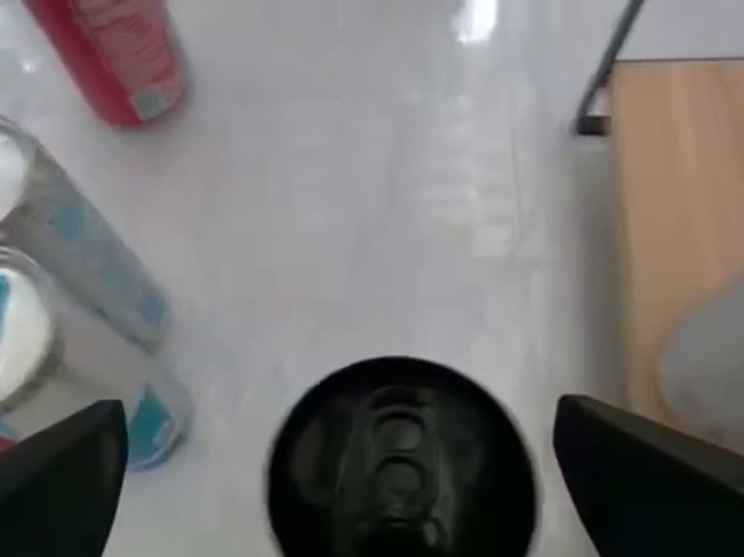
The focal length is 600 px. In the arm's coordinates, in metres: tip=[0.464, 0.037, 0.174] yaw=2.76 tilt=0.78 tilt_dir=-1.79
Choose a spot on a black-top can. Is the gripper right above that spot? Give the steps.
Black-top can: pixel (398, 485)
Where the gripper would land: (347, 449)
Offset right in the image ≈ 0.009 m
Offset up in the image ≈ -0.007 m
Image right, in the arm's axes = (cos(yaw), sin(yaw)) = (cos(2.76), sin(2.76)) = (-0.928, 0.372)
Image up, in the arm's axes = (-sin(yaw), cos(yaw)) = (-0.372, -0.928)
Move = offset right × image right + offset up × image up = 0.009 × (-0.928, 0.372) + (-0.007) × (-0.372, -0.928) = (-0.006, 0.010) m
Goal = tip + move = (0.464, 0.037) + (-0.006, 0.010) = (0.458, 0.047) m
Length of the move = √((-0.006)² + 0.010²) = 0.012 m
Lined up (within 0.02 m)? 0.012 < 0.02, so yes
